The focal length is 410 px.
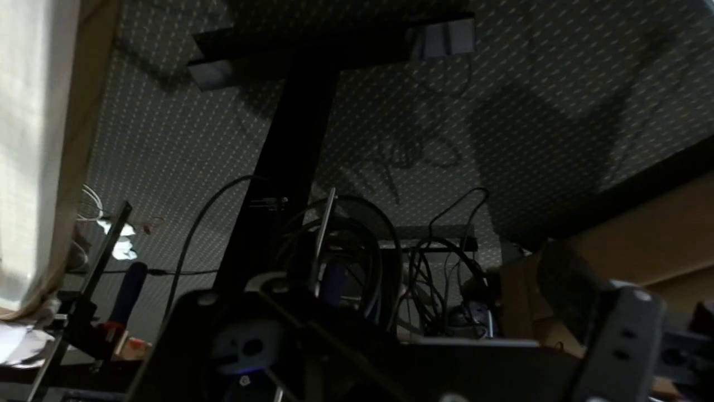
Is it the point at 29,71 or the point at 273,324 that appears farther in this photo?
the point at 29,71

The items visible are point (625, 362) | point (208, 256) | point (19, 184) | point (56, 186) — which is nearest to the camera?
point (625, 362)

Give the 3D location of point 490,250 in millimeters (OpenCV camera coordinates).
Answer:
(481, 170, 1472)

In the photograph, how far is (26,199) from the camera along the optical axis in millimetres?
197

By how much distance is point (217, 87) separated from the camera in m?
1.025

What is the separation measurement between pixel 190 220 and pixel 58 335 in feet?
4.034

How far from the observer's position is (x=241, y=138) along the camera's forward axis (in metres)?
1.174

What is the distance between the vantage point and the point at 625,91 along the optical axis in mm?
899

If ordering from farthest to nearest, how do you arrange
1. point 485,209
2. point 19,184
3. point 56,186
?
1. point 485,209
2. point 56,186
3. point 19,184

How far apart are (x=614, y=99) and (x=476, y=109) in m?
0.297

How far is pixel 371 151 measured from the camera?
1135mm

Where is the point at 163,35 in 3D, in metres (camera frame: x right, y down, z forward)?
(-0.441, -0.384, 0.937)

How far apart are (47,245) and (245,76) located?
0.795 metres

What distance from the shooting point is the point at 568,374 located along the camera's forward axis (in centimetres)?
8.7

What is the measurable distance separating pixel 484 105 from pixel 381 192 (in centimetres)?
43.1

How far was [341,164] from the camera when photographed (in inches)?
47.18

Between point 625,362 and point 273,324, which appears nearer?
point 625,362

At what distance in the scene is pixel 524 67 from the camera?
876 mm

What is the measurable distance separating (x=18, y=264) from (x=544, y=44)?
900mm

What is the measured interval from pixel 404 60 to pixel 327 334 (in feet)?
2.842

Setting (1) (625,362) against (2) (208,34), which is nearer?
(1) (625,362)

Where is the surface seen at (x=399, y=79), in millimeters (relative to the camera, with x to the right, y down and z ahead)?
(98, -284, 937)

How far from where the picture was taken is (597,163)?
107.3cm
